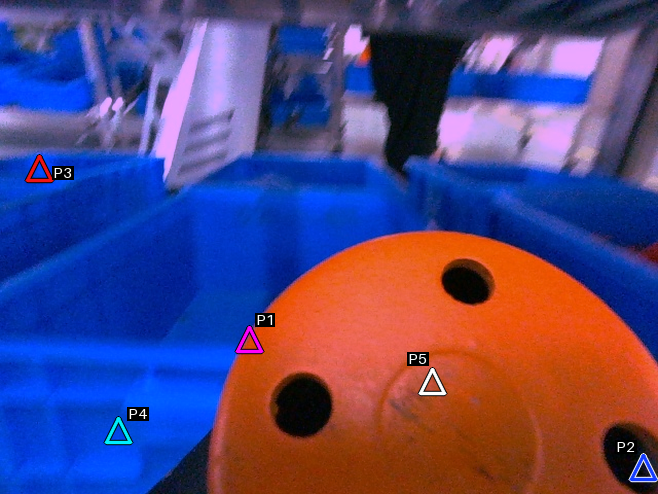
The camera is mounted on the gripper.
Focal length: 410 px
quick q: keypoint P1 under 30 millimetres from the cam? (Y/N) N
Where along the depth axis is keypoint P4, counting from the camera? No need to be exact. about 218 millimetres
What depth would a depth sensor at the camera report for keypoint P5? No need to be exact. about 65 millimetres
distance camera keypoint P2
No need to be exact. about 63 millimetres
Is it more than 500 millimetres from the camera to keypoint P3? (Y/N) Y
